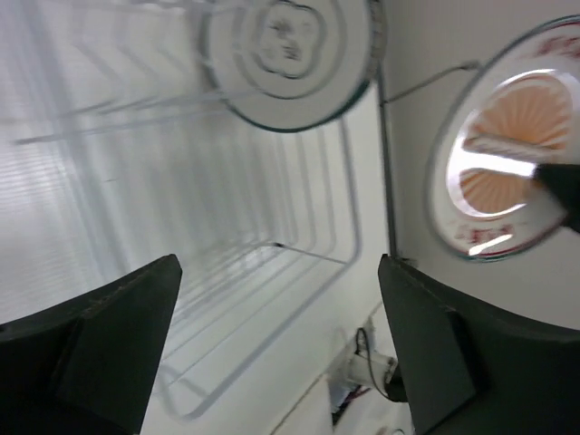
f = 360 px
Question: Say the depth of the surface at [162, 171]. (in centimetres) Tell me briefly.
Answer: The surface at [162, 171] is at a depth of 35.2 cm.

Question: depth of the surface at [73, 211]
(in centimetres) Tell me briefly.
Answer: The surface at [73, 211] appears at a camera distance of 28.7 cm.

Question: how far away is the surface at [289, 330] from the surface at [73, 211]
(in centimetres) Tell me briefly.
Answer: distance from the surface at [73, 211] to the surface at [289, 330] is roughly 35.3 cm

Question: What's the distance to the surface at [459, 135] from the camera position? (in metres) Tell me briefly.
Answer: The camera is separated from the surface at [459, 135] by 0.261 m.

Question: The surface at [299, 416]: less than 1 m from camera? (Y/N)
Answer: Y

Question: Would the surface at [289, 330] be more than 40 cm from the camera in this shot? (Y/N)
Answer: Y

